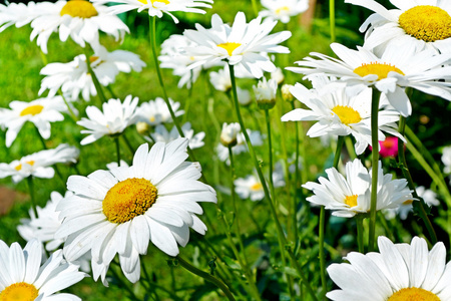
the white daisy flower located at (135, 209) end-to-end length - 7.4 cm
